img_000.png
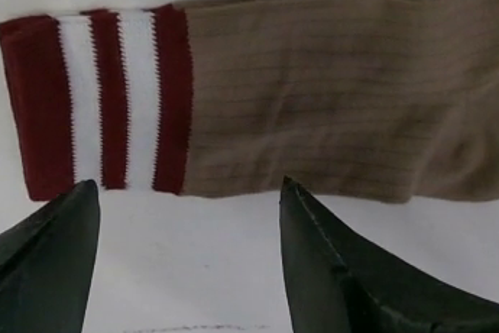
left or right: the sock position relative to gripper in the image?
Right.

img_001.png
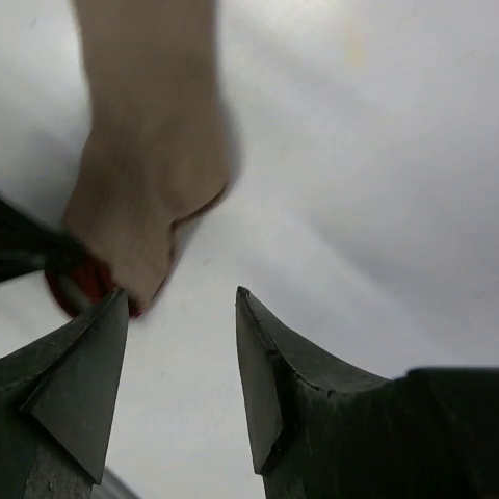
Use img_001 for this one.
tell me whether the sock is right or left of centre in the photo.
Left.

